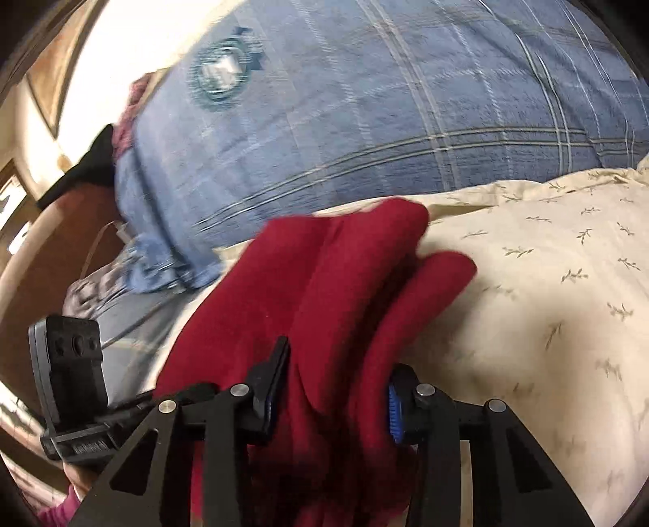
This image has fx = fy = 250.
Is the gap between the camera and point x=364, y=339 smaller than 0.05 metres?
nope

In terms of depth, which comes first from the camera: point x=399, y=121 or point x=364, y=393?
point x=364, y=393

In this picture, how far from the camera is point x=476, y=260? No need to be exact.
0.17 metres

